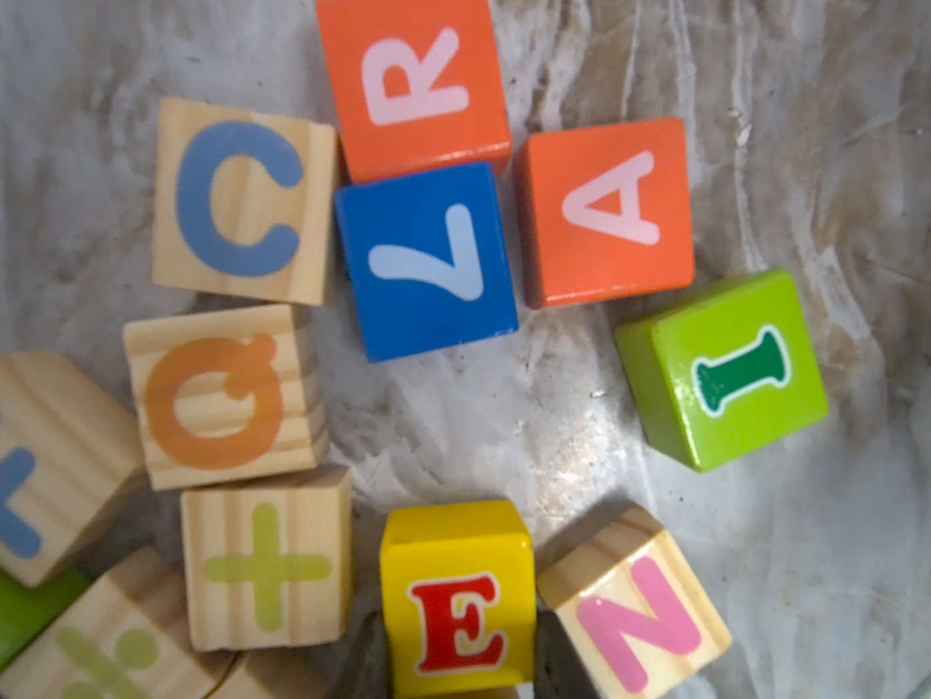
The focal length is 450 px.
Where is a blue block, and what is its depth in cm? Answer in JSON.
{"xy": [424, 247], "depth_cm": 8.2}
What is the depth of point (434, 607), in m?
0.09
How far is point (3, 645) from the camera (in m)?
0.08
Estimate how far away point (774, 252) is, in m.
0.10
